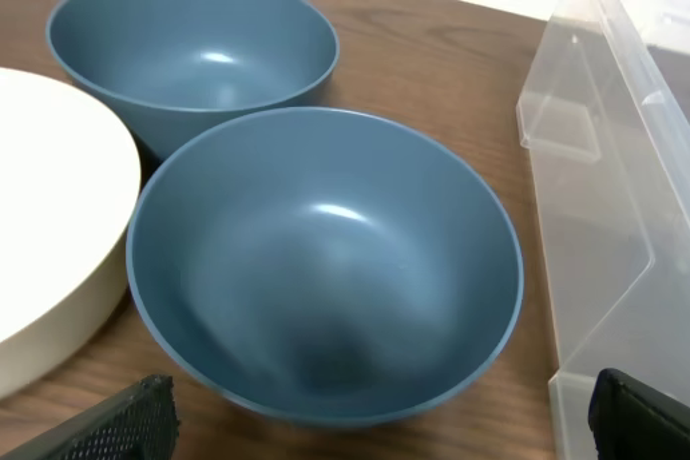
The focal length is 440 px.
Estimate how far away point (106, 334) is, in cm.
20.6
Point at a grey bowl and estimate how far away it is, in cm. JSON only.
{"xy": [325, 266], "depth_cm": 25.2}
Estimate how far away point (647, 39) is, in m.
0.35
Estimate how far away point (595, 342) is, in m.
0.19
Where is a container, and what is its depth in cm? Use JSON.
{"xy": [658, 104], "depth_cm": 16.9}
